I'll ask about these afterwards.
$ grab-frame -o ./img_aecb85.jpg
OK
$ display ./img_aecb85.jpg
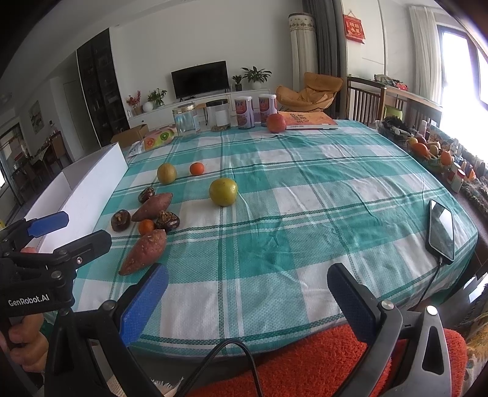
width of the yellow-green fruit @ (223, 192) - 5.0 cm.
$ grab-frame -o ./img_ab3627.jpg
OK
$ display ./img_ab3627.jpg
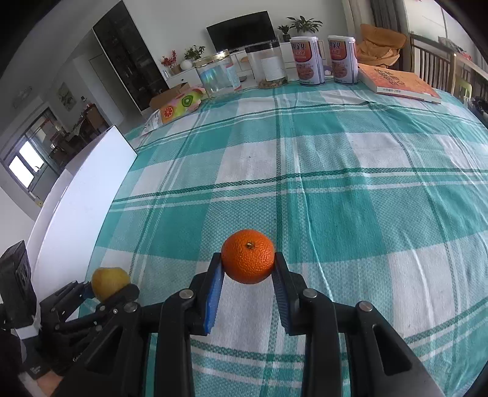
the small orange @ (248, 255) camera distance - 10.6 cm.
